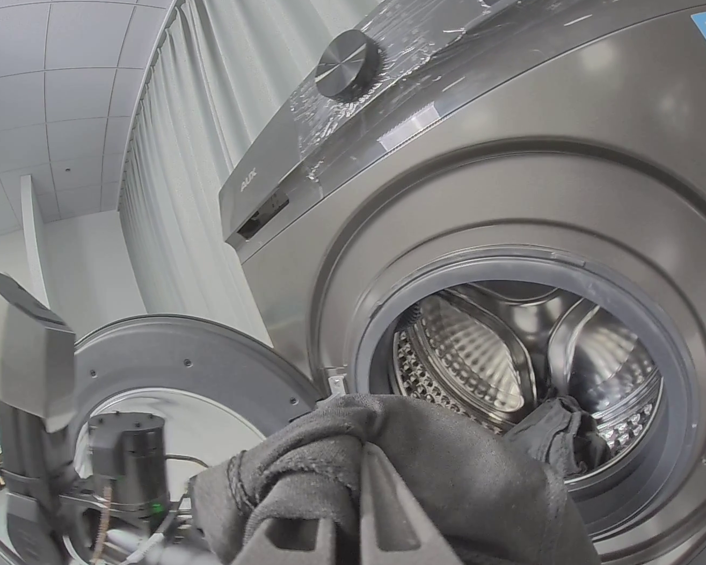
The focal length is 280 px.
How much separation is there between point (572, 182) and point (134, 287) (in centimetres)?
427.9

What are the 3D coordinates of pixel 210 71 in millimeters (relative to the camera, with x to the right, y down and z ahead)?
(-742, -1140, 1180)

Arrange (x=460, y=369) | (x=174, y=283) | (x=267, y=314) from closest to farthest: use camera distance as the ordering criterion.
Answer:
(x=267, y=314), (x=460, y=369), (x=174, y=283)

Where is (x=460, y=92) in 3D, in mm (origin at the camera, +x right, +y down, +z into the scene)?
(69, -122, 153)

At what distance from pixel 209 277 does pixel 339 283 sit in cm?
162.7

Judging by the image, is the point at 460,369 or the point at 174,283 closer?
the point at 460,369

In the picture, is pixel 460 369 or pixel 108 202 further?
pixel 108 202

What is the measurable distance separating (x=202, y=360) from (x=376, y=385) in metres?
0.20

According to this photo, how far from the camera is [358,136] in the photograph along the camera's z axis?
20.8cm

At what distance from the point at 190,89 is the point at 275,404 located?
6.269ft

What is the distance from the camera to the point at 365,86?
185 mm

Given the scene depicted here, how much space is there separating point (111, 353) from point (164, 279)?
256.4cm

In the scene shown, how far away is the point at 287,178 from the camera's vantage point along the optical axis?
0.27 m

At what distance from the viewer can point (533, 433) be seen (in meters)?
0.33

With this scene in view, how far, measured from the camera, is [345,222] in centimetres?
24.7

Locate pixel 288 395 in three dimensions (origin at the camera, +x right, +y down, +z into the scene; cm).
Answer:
(-7.4, 12.8, 29.9)

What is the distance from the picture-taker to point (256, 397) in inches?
11.43

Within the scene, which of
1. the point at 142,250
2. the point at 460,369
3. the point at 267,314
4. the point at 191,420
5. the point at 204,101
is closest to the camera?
the point at 191,420

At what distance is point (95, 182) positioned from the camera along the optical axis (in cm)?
265.9

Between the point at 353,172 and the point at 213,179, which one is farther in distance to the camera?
the point at 213,179

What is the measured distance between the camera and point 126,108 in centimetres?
199.5

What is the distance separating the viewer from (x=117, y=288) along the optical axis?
297.6 cm

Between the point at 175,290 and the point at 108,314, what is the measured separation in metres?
1.72
